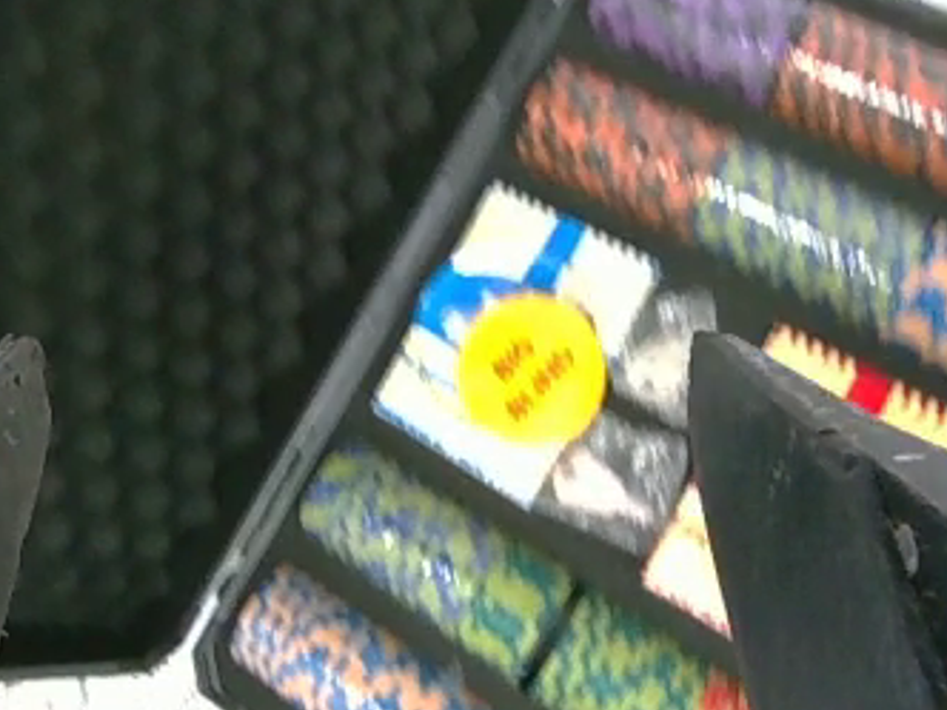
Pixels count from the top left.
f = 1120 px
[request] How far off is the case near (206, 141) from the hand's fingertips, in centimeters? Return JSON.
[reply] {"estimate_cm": 18.6}
